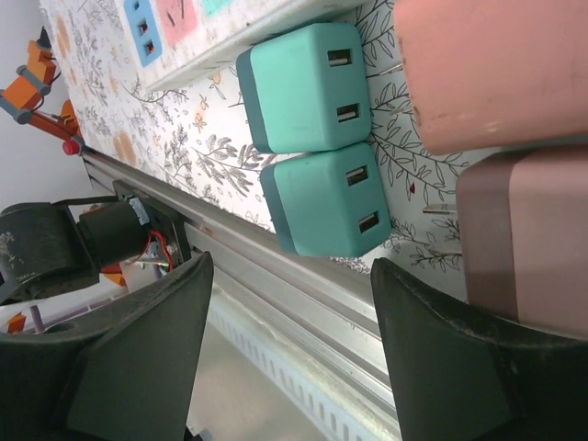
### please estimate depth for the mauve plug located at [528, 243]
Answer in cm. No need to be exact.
Roughly 8 centimeters

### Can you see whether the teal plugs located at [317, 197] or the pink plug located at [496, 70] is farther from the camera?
The teal plugs

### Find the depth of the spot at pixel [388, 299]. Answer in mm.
Roughly 124 millimeters

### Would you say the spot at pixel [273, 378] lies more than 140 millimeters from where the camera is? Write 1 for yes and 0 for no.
1

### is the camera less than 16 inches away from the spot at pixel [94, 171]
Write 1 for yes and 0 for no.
0

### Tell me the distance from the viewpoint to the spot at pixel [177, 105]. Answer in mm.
Roughly 258 millimeters

